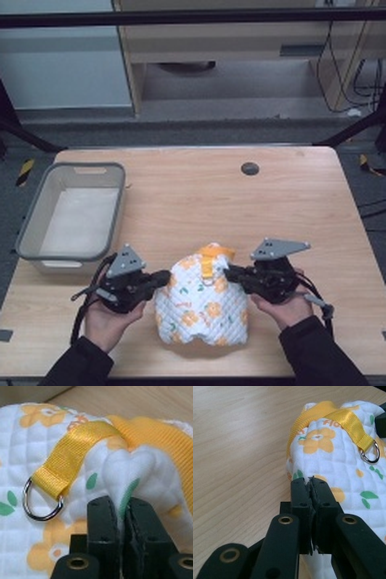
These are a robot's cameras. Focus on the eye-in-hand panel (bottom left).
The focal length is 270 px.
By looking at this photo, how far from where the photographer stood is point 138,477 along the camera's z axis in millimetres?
90

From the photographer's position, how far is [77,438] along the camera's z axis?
0.339 feet

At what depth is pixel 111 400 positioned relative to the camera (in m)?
0.324

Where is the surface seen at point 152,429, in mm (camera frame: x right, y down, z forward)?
(23, -22, 115)

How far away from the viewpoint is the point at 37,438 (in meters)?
0.128

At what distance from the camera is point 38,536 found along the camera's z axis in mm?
104

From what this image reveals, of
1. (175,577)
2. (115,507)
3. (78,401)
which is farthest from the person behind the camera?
(78,401)

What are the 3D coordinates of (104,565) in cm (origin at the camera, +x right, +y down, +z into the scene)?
(0.2, 2.3, 7.4)

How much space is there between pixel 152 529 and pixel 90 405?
0.268 metres

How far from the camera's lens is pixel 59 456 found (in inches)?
4.19

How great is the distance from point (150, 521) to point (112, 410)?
0.807 ft

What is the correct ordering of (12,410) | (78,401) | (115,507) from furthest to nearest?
1. (78,401)
2. (12,410)
3. (115,507)

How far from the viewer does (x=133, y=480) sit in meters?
0.090

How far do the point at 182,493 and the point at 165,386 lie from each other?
251 millimetres

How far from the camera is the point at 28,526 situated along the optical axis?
0.355 ft

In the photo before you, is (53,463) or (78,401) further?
(78,401)

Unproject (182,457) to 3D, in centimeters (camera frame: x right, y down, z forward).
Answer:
(3.3, -1.0, 10.7)

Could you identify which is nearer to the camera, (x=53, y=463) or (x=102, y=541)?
(x=102, y=541)

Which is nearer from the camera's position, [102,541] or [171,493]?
[102,541]

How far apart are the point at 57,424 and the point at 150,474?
0.056 meters

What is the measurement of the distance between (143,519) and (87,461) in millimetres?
31

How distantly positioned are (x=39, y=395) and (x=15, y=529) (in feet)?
0.832

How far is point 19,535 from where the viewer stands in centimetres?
10.7
